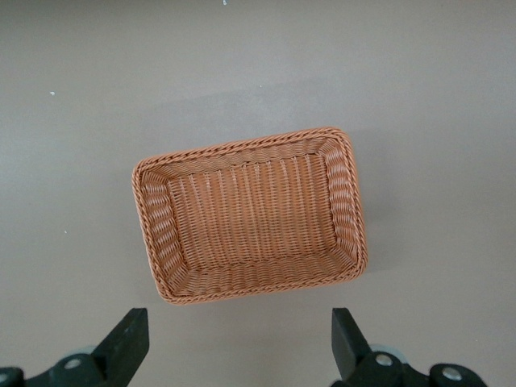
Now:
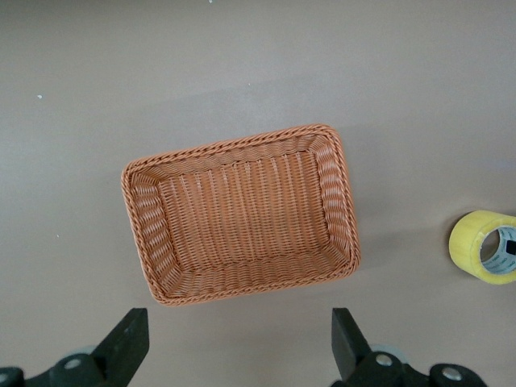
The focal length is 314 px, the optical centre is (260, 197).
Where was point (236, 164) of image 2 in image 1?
[246, 164]
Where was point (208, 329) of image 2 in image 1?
[213, 328]
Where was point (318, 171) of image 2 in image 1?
[327, 174]
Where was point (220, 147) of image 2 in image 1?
[231, 147]
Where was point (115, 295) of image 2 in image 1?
[121, 292]
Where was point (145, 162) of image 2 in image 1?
[156, 160]
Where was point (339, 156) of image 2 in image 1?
[349, 159]
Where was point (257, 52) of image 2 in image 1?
[270, 55]
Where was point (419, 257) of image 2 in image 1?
[425, 262]
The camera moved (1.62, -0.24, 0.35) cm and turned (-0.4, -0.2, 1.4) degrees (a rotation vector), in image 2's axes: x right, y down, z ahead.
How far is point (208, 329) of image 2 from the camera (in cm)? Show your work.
Match in image 1: (213, 328)
Lens distortion: small
Corrected for the turn = (213, 328) rotated by (0.4, 0.2, -1.4) degrees = (217, 326)
Shift in x = 217 − 208 = 9 px, too small to triangulate
Estimated depth ≈ 57.8 cm
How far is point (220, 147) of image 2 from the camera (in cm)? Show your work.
Match in image 1: (231, 147)
Lens distortion: small
Corrected for the turn = (231, 147) rotated by (0.4, 0.2, -1.4) degrees = (231, 145)
Shift in x = 231 − 220 = 11 px
Pixels from centre = 231 − 260 = -29 px
Depth = (focal length × move right − pixels from centre × move ahead) / shift = (314 × 1.62 − (-29) × 0.35) / 11 = (508.68 − (-10.15)) / 11 = 518.83 / 11 = 47.2 cm
